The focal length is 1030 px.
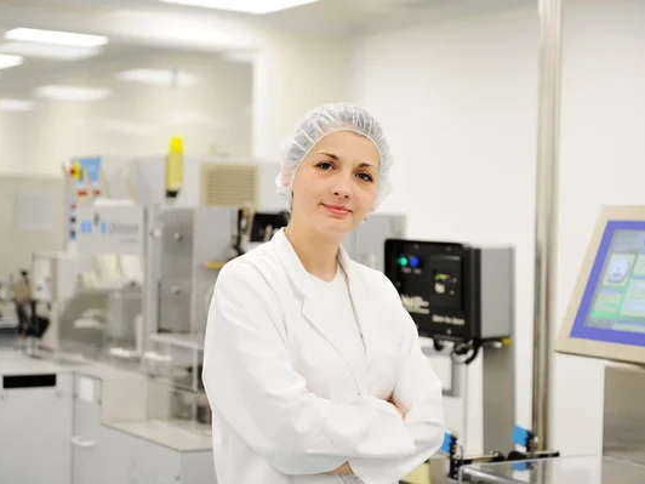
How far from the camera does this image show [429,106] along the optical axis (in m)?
6.42

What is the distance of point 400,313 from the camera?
215 centimetres

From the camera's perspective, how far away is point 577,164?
541cm

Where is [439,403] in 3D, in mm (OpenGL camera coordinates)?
(238, -329, -2093)

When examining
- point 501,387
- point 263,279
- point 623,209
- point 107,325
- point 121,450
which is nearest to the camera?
point 263,279

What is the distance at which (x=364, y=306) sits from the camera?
6.75 feet

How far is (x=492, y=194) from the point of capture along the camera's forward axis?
592 cm

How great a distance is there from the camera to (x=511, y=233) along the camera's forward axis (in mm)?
5781

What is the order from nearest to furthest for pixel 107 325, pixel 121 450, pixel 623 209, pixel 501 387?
pixel 623 209
pixel 501 387
pixel 121 450
pixel 107 325

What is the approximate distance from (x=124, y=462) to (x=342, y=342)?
267 centimetres

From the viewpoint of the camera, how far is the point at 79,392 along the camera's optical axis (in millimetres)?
4937

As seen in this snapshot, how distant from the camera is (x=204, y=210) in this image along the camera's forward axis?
14.4 feet

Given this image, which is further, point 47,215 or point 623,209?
point 47,215

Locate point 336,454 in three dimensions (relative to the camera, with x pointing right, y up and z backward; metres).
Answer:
(0.02, -0.38, -1.84)

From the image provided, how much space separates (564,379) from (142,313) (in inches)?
88.4

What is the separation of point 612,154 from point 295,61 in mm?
2438

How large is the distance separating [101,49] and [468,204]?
8.00 ft

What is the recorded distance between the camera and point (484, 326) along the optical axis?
3.56 metres

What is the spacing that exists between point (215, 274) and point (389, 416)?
2.58 meters

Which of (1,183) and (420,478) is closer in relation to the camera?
(420,478)

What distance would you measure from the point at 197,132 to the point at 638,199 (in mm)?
2950

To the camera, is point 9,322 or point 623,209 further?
point 9,322

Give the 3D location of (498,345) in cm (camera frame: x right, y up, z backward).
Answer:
(62, -36, -363)
